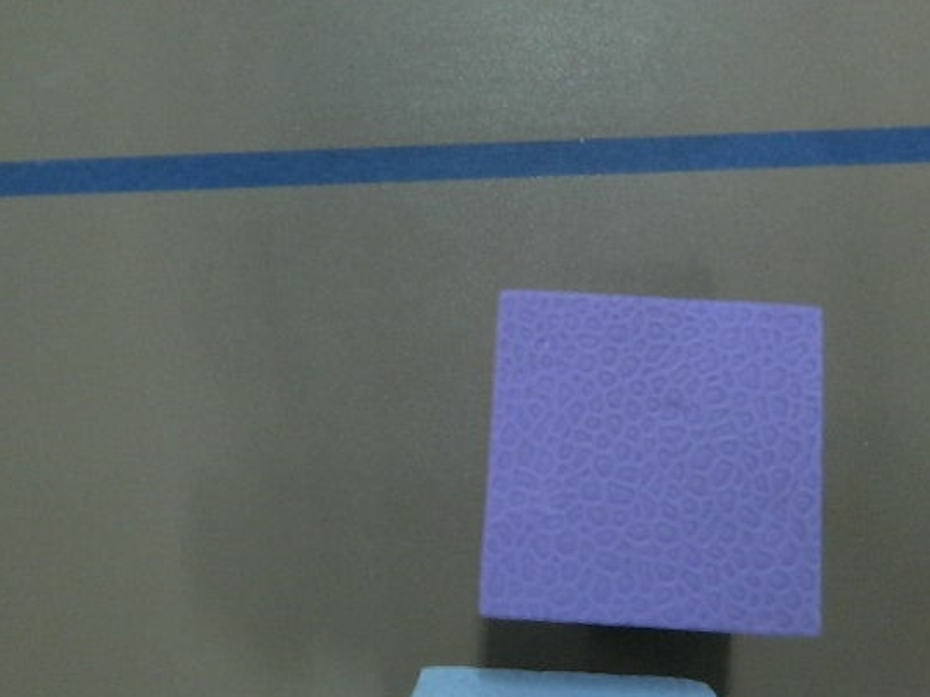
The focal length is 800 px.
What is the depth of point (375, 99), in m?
0.220
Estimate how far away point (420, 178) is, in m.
0.217
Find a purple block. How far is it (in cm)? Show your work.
Position in the image: (654, 470)
Opposite edges: (491, 453), (820, 472)
Size in the image = sqrt((820 - 491)^2 + (472 - 453)^2) = 330 px
Physical size: about 6.0 cm
Depth = focal length * physical size / size in the image = 800 * 6.0 / 330 = 14.5 cm
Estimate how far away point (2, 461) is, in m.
0.209
